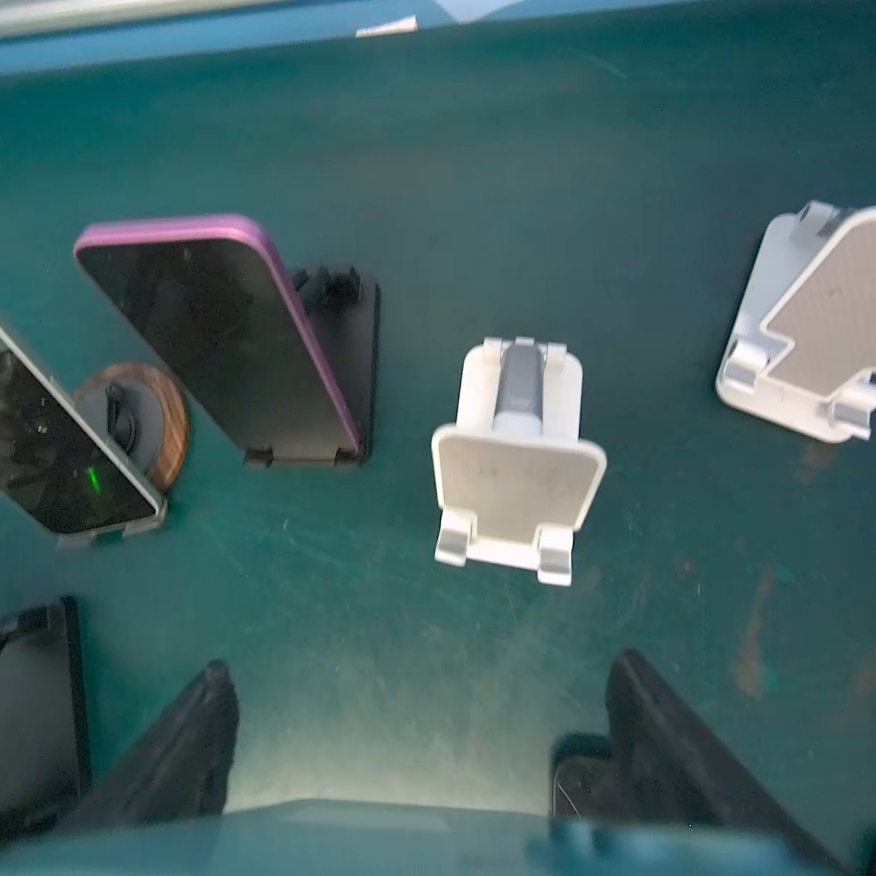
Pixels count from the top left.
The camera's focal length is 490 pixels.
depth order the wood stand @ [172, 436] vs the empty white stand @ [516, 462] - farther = the wood stand
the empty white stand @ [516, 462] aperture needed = 6.6 centimeters
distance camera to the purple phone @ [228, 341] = 19.6 centimeters
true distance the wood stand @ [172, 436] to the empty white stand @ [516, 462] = 22.2 centimeters
